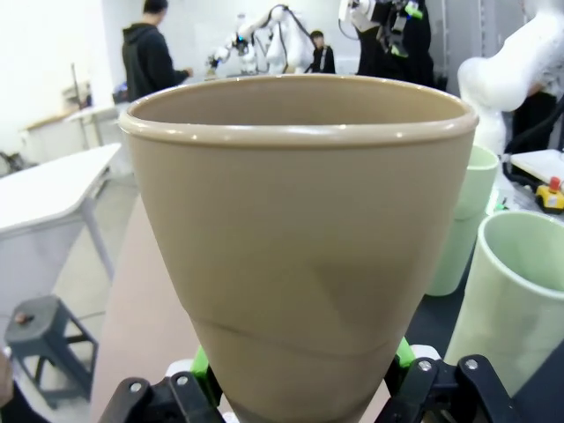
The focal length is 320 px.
The distance between the camera and the brown cup at (300, 229) comes out to 5.2 cm.
Between the surface at (106, 397) and the brown cup at (300, 229), the distance is 30.3 cm.
The actual distance between the surface at (448, 24) and the surface at (396, 28) is close to 334.8 cm.
The surface at (197, 189) appears at a camera distance of 5.1 cm.
